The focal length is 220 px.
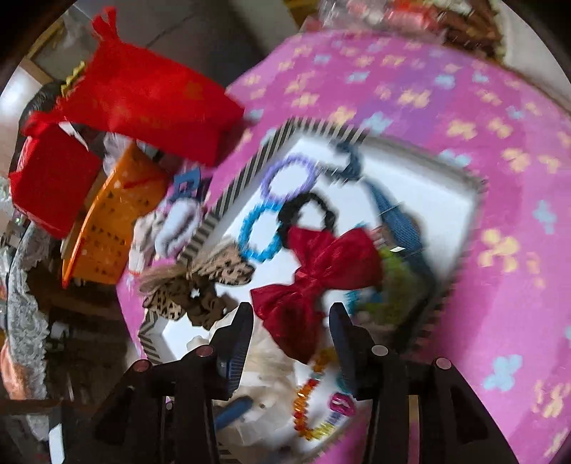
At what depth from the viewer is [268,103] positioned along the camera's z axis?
337 millimetres

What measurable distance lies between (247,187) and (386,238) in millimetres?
160

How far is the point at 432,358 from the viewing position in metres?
0.13

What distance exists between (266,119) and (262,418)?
1.290 ft

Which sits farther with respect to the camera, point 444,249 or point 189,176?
point 189,176

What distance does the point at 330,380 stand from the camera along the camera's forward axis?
5.94 inches

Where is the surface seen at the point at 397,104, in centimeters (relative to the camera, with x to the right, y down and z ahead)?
(15.0, -20.3, 22.2)

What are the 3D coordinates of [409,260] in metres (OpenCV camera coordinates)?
(0.095, 0.006, 0.153)

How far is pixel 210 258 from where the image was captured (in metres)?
0.22

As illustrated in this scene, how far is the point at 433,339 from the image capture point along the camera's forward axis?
0.435 ft

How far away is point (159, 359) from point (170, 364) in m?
0.18

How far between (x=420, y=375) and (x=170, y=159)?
1.739 feet

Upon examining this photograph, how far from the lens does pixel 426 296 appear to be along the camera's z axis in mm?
142

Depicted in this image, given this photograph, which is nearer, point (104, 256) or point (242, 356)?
point (242, 356)

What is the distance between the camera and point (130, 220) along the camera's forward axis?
0.33m

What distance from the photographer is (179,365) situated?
2.58 inches

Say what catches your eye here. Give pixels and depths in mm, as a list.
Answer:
- red satin bow (314, 282): 159 mm
- striped-rim white tray (460, 264): 115 mm

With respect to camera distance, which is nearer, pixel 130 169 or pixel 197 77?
pixel 197 77
